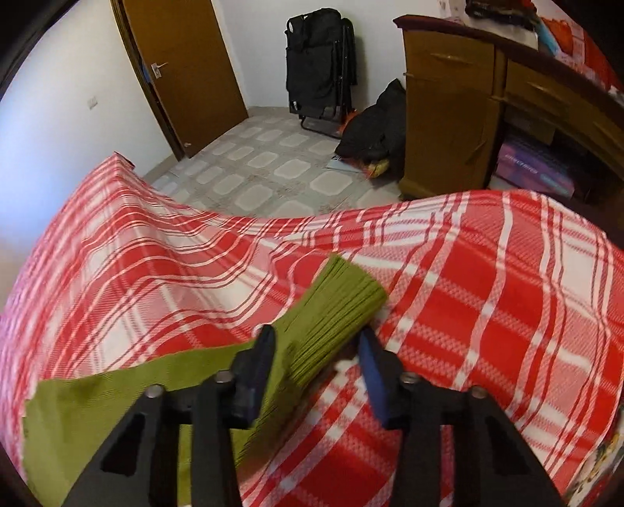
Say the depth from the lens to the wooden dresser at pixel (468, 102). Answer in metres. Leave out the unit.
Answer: 0.473
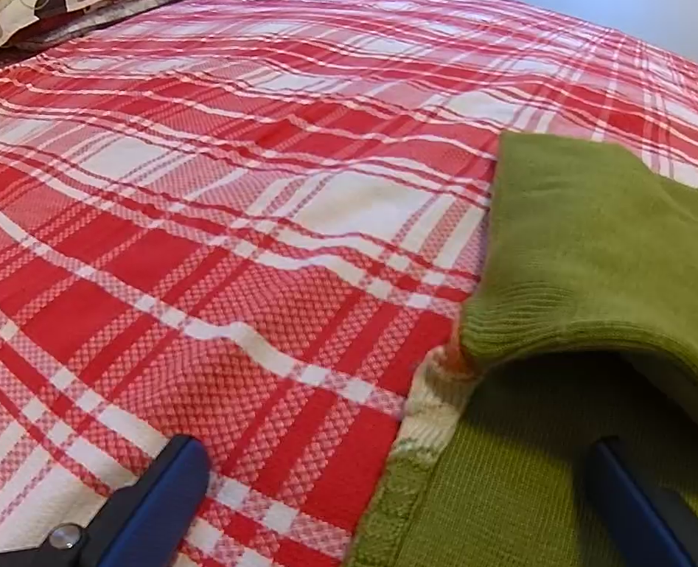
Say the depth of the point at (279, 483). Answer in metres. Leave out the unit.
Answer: 0.100
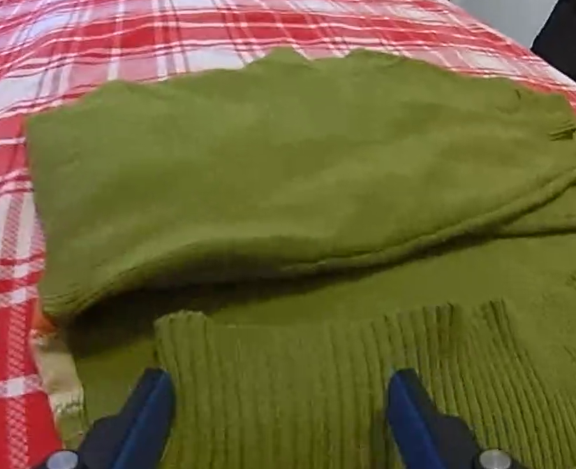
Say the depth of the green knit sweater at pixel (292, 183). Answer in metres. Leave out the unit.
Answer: 0.196
